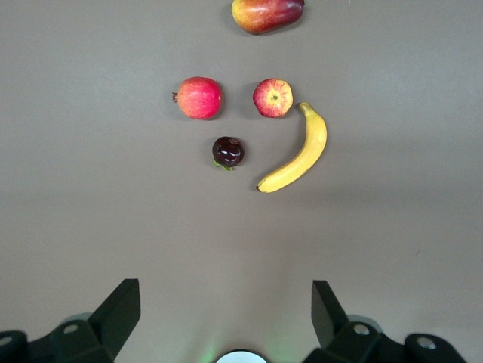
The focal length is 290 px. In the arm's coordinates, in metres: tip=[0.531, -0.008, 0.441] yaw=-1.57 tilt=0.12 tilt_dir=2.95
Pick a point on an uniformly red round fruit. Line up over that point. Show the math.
Uniformly red round fruit: pixel (198, 94)
Where the gripper would land: (244, 169)
Offset right in the image: about -0.074 m
Offset up in the image: about 0.142 m
Image right, in the arm's axes = (cos(yaw), sin(yaw)) = (cos(-1.57), sin(-1.57)) = (0.001, -1.000)
Image up, in the arm's axes = (-sin(yaw), cos(yaw)) = (1.000, 0.001)
Move = offset right * image right + offset up * image up = -0.074 * (0.001, -1.000) + 0.142 * (1.000, 0.001) = (0.142, 0.074) m
New position = tip + move = (0.531, -0.008) + (0.142, 0.074) = (0.673, 0.066) m
Length of the move = sqrt(0.142^2 + 0.074^2) = 0.160 m
Lined up already (within 0.02 m)? 0.160 >= 0.02, so no
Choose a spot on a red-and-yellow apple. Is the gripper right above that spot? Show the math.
Red-and-yellow apple: pixel (272, 94)
Where the gripper would land: (244, 169)
Offset right in the image: about 0.054 m
Offset up in the image: about 0.141 m
Image right, in the arm's axes = (cos(yaw), sin(yaw)) = (cos(-1.57), sin(-1.57)) = (0.001, -1.000)
Image up, in the arm's axes = (-sin(yaw), cos(yaw)) = (1.000, 0.001)
Move = offset right * image right + offset up * image up = 0.054 * (0.001, -1.000) + 0.141 * (1.000, 0.001) = (0.141, -0.054) m
New position = tip + move = (0.531, -0.008) + (0.141, -0.054) = (0.672, -0.062) m
Length of the move = sqrt(0.141^2 + (-0.054)^2) = 0.151 m
Lined up (within 0.02 m)? 0.151 >= 0.02, so no
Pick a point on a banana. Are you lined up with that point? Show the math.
Banana: pixel (309, 154)
Where the gripper would land: (244, 169)
Offset right in the image: about 0.126 m
Offset up in the image: about 0.033 m
Image right, in the arm's axes = (cos(yaw), sin(yaw)) = (cos(-1.57), sin(-1.57)) = (0.001, -1.000)
Image up, in the arm's axes = (-sin(yaw), cos(yaw)) = (1.000, 0.001)
Move = offset right * image right + offset up * image up = 0.126 * (0.001, -1.000) + 0.033 * (1.000, 0.001) = (0.033, -0.126) m
New position = tip + move = (0.531, -0.008) + (0.033, -0.126) = (0.564, -0.134) m
Length of the move = sqrt(0.033^2 + (-0.126)^2) = 0.130 m
Lined up (within 0.02 m)? 0.130 >= 0.02, so no
